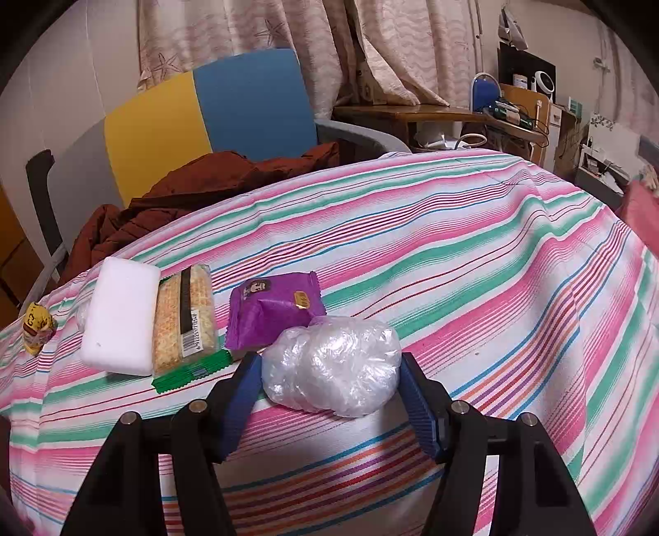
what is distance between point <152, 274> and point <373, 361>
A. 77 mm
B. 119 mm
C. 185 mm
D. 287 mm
C
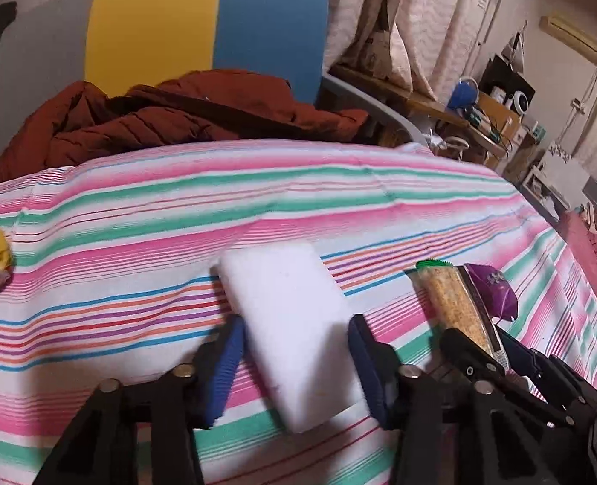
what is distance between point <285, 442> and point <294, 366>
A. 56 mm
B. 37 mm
B
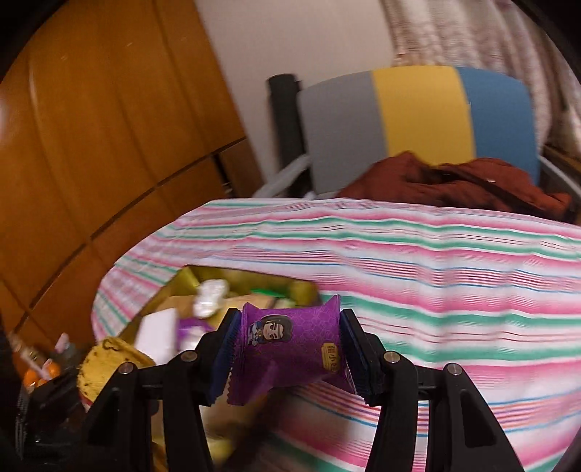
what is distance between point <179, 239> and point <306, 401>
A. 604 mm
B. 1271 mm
A
